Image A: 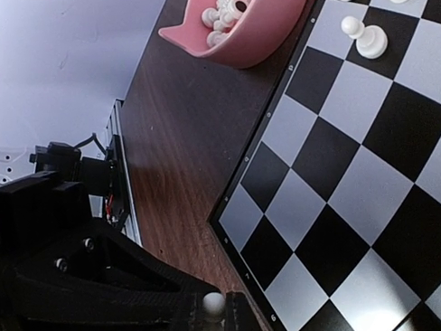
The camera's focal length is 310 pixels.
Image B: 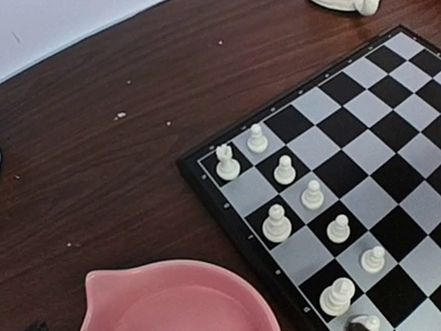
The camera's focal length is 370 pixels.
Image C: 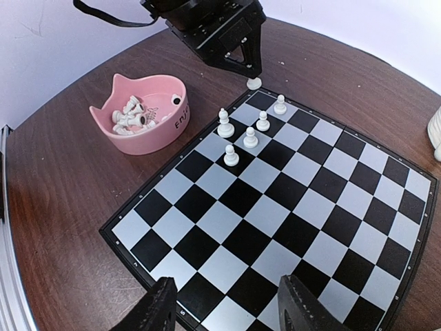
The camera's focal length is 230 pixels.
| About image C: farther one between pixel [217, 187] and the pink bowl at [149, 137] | The pink bowl at [149, 137] |
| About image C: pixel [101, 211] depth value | 25.1 centimeters |
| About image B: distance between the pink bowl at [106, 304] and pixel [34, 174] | 18.5 centimeters |
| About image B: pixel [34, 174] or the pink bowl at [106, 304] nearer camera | The pink bowl at [106, 304] |
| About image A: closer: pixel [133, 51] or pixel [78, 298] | Pixel [78, 298] |
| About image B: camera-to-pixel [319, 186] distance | 24.7 centimeters |
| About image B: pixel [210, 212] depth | 29.2 centimeters |
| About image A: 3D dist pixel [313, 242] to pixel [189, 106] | 22.0 centimeters |
